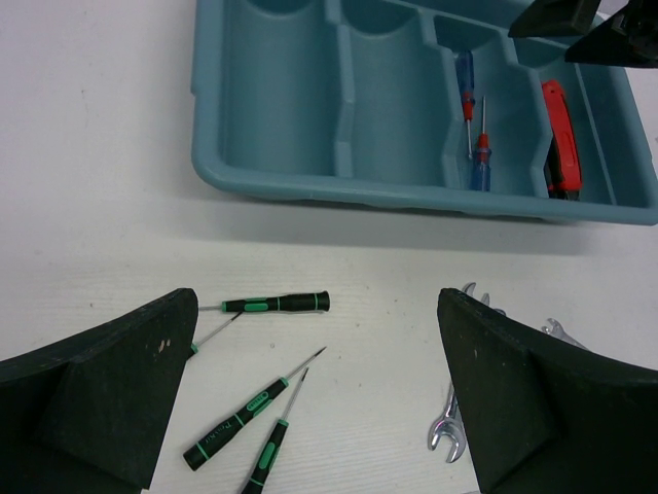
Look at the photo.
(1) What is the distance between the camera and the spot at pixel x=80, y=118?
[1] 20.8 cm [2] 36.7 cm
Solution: [2]
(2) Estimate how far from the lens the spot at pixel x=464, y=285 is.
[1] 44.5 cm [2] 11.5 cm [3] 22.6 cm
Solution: [1]
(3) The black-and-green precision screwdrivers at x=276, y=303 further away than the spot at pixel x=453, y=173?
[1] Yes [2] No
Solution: [2]
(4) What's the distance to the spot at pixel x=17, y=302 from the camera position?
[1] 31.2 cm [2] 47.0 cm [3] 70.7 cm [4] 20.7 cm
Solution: [1]
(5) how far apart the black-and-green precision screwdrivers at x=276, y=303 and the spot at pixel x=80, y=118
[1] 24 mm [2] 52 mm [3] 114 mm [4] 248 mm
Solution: [4]
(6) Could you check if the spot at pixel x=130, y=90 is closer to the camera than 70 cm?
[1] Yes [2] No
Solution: [1]
